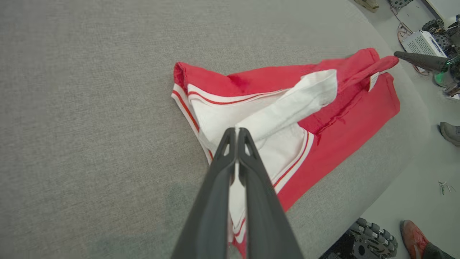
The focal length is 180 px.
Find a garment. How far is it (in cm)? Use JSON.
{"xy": [312, 109], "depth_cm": 15.2}
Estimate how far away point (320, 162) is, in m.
0.24
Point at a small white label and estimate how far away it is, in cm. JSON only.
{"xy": [374, 76], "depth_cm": 32.8}
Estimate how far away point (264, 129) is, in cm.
14.6
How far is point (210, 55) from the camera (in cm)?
24.5
